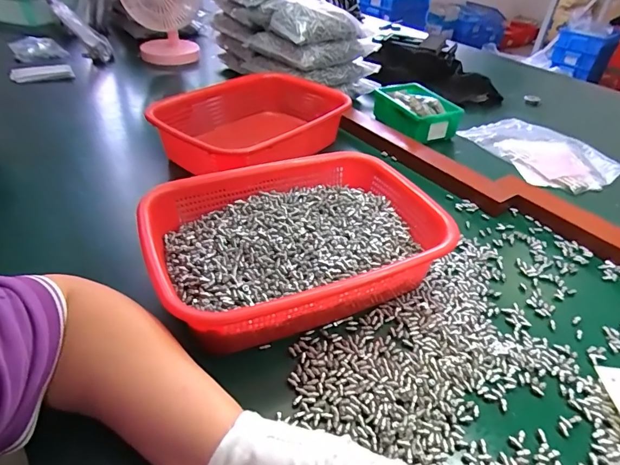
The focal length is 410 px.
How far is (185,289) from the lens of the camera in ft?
1.200

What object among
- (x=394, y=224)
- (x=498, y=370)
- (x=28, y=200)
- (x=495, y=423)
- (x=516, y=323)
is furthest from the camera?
(x=28, y=200)

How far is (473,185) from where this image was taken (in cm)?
56.9

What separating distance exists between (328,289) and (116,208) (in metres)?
0.984

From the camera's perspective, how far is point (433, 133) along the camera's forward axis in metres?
0.697

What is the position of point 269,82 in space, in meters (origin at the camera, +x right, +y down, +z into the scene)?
(-0.071, -0.263, 0.722)

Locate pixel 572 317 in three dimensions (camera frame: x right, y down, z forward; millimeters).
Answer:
(264, 86, 415)

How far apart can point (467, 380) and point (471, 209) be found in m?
0.277

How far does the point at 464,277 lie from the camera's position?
45.1 cm

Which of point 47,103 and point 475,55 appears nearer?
point 47,103

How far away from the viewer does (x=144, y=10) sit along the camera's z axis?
89.0cm

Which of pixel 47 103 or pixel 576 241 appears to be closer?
pixel 576 241

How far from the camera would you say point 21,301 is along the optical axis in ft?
0.878

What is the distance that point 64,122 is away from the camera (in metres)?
0.932

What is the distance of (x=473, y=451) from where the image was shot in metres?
0.303

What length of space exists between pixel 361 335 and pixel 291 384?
0.082m

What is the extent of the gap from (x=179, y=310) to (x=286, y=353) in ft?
0.363

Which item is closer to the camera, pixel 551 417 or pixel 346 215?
pixel 551 417

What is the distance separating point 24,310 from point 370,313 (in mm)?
279

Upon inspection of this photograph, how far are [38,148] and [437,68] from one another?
3.241ft

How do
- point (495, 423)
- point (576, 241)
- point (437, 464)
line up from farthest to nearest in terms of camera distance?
1. point (576, 241)
2. point (495, 423)
3. point (437, 464)

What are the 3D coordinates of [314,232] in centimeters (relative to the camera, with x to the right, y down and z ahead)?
(0.4, 0.0, 43.3)

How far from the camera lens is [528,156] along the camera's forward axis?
65.7 cm
